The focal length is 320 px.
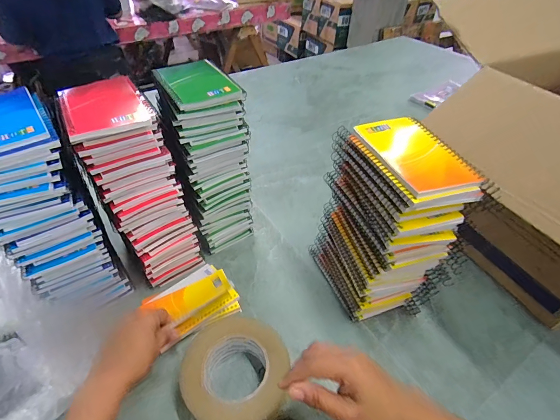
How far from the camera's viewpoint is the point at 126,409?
397mm

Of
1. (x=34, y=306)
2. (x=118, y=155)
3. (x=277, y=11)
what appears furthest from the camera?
(x=277, y=11)

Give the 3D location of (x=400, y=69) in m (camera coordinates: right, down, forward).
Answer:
(0.432, -0.506, 1.150)

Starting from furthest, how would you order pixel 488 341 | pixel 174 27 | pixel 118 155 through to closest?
pixel 174 27, pixel 488 341, pixel 118 155

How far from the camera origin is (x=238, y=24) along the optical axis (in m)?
1.978

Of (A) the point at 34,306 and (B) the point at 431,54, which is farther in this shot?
(B) the point at 431,54

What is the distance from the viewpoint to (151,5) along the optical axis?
186.8 centimetres

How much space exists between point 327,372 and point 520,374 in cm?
32.8

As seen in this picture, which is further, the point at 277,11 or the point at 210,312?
the point at 277,11

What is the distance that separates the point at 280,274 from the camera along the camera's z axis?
542 mm

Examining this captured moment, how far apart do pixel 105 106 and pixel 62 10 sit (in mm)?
1350

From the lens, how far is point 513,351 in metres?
0.458

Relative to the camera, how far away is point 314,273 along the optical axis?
0.540 m

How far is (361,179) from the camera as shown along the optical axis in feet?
1.216

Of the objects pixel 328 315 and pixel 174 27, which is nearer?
pixel 328 315

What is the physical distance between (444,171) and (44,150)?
1.348 ft

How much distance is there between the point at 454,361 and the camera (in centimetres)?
44.5

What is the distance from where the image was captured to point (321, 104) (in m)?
0.987

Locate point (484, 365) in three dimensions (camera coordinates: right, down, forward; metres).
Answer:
(0.282, 0.215, 0.442)

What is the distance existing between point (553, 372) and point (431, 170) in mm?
358

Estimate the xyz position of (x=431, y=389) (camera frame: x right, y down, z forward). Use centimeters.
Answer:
(19.6, 23.2, 41.5)

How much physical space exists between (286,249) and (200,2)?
2.234 metres

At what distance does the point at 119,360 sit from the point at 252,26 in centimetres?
224.8
